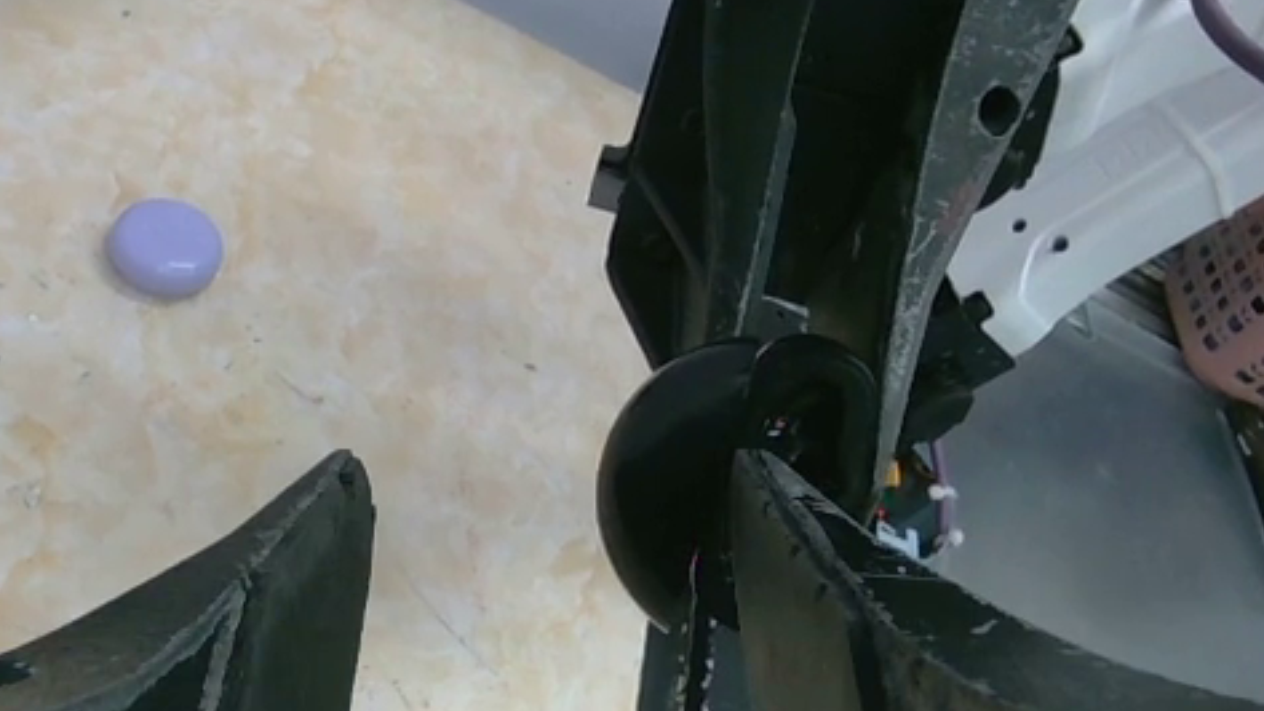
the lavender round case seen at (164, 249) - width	5.0 centimetres
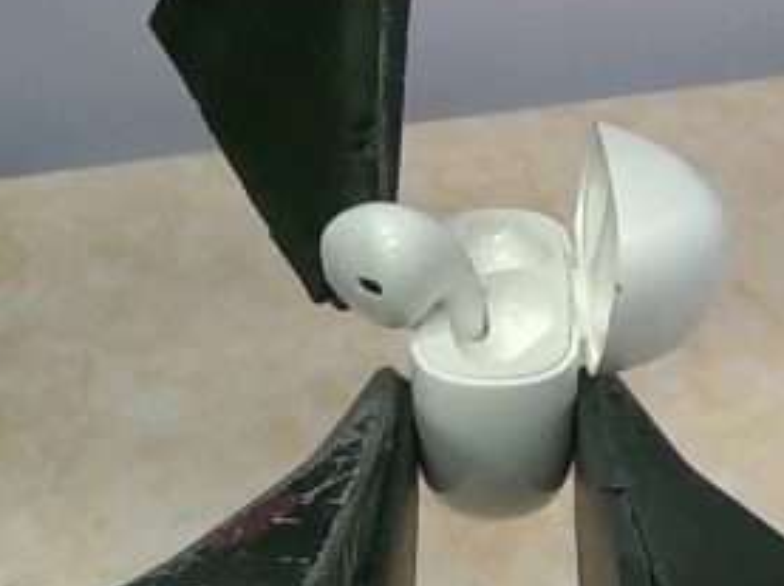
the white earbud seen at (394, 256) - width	1.9 centimetres
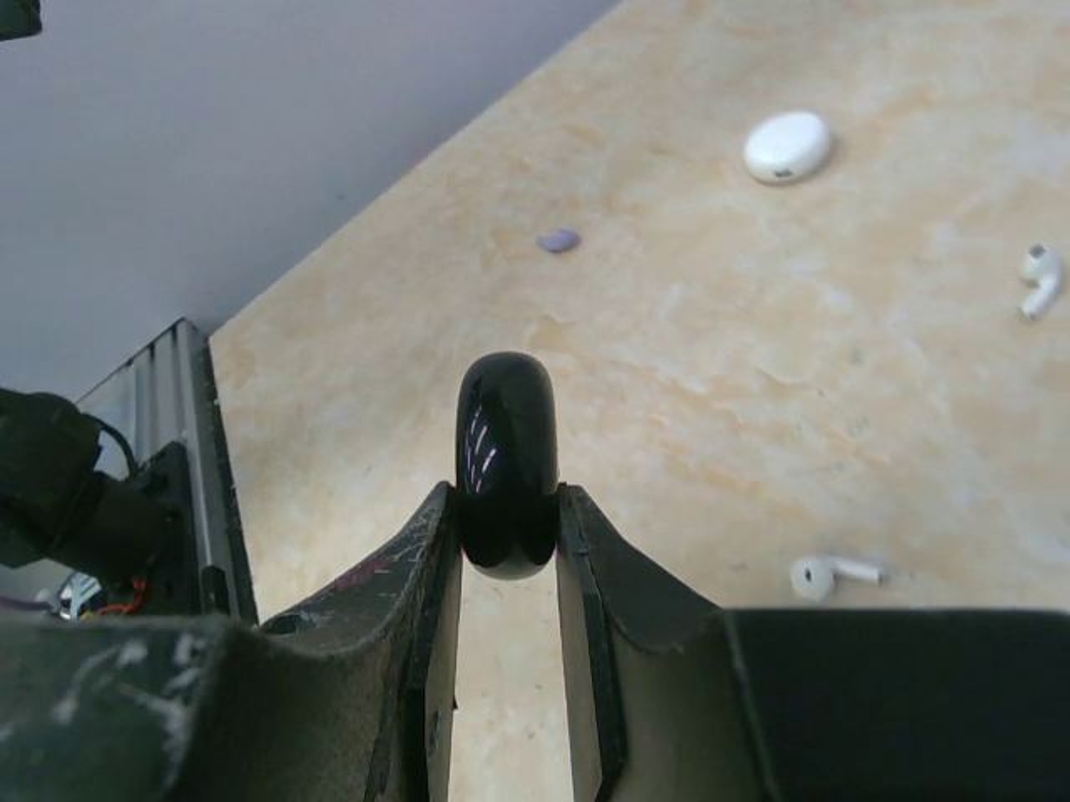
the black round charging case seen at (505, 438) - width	2.0 centimetres
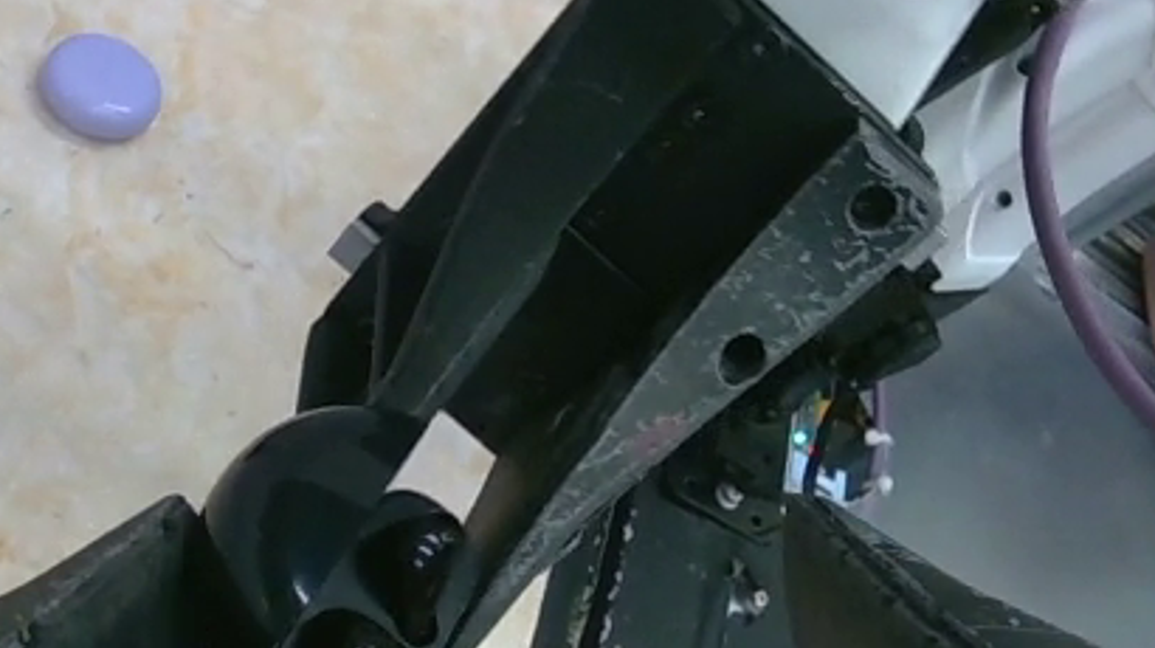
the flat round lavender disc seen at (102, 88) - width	5.0 centimetres
